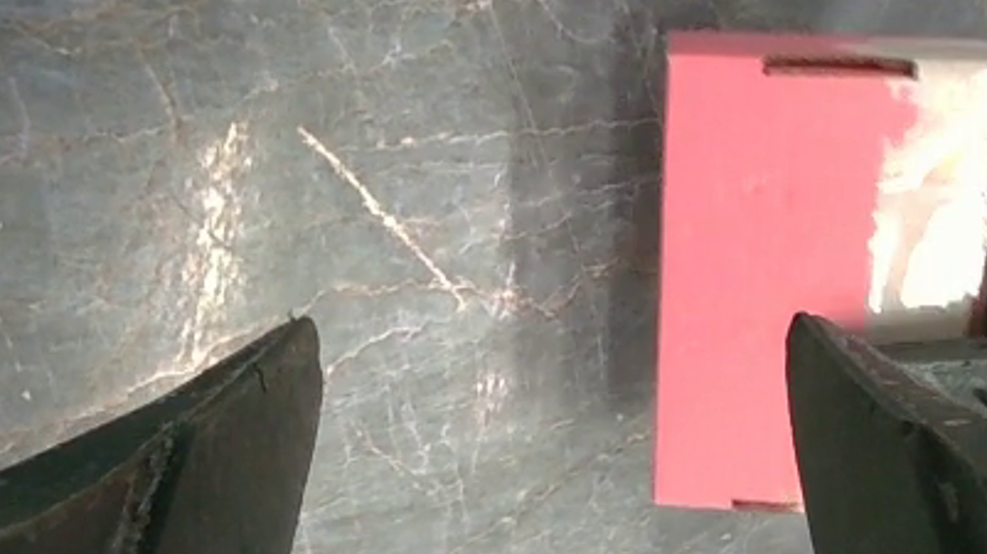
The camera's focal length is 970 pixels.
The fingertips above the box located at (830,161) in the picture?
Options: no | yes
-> no
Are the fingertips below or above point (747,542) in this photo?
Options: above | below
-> above
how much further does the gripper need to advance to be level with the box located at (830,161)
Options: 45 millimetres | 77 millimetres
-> 77 millimetres
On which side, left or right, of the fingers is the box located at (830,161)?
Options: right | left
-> right
